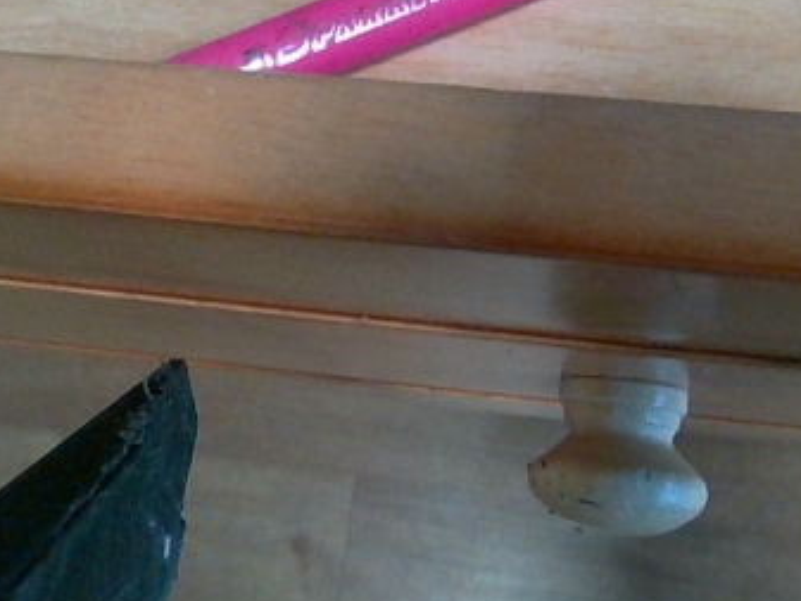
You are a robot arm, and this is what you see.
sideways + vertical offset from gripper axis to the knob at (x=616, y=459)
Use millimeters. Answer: right: 9, down: 24
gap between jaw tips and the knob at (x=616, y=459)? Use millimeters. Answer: 28
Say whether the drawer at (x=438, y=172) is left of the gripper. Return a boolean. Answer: true
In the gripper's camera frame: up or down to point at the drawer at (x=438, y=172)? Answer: up
